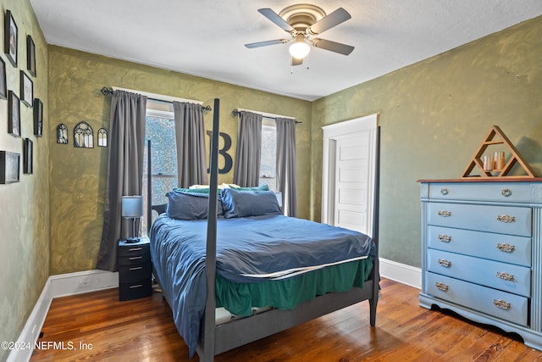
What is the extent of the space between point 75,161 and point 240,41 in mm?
2173

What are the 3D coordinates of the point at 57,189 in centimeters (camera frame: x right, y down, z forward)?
(-224, 9, 293)

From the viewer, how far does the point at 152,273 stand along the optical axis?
9.63ft

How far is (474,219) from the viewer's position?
2389 mm

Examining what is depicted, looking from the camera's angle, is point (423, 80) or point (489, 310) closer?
point (489, 310)

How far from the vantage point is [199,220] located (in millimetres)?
2965

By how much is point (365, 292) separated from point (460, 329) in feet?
2.80

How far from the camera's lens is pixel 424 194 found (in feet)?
9.05

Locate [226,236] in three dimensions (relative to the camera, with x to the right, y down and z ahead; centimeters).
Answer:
(-34, 43, 216)

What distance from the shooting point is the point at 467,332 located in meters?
2.27

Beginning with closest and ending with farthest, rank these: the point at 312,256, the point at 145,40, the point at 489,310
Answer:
the point at 312,256 → the point at 489,310 → the point at 145,40

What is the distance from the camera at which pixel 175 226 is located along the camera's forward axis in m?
2.57

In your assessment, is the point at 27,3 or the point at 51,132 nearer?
the point at 27,3

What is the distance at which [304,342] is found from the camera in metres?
2.08

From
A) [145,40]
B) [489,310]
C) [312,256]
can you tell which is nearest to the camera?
[312,256]

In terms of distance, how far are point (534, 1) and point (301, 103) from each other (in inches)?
118

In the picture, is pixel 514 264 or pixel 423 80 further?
pixel 423 80

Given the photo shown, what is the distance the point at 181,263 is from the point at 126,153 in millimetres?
1909

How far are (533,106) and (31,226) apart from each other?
13.9 feet

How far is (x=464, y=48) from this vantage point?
2.85m

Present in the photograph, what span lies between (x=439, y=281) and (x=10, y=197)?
3.36 meters

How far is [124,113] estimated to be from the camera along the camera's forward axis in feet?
10.4

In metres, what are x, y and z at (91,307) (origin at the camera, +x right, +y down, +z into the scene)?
(-1.71, 1.20, 2.65)
